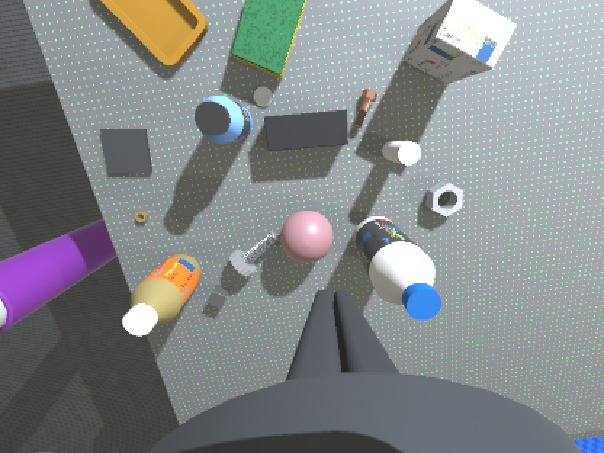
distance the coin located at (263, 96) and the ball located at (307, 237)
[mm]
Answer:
It's about 176 mm.
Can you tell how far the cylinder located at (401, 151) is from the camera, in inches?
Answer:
It's roughly 12.8 in from the lens.
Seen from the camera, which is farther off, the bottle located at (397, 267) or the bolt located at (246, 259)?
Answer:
It would be the bolt.
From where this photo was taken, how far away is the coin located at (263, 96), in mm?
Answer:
Maybe 372 mm.
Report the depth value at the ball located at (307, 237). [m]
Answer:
It's roughly 0.355 m from the lens.
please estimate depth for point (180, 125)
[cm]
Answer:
I'd estimate 38.3 cm.
